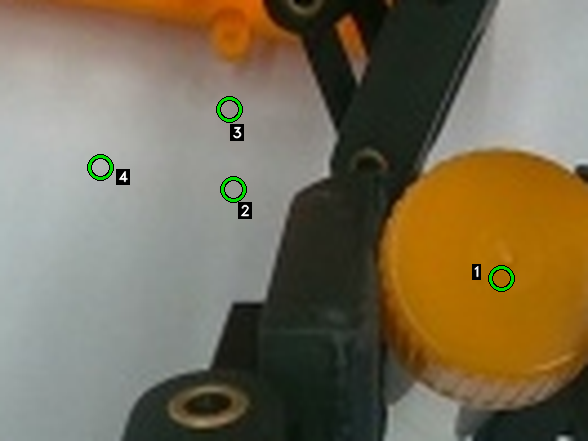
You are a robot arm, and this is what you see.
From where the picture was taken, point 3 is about 11.1 inches away.
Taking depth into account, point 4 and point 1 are 7.9 inches apart.
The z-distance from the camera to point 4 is 10.8 inches.
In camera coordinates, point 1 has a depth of 3.5 inches.
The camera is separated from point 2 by 10.7 inches.
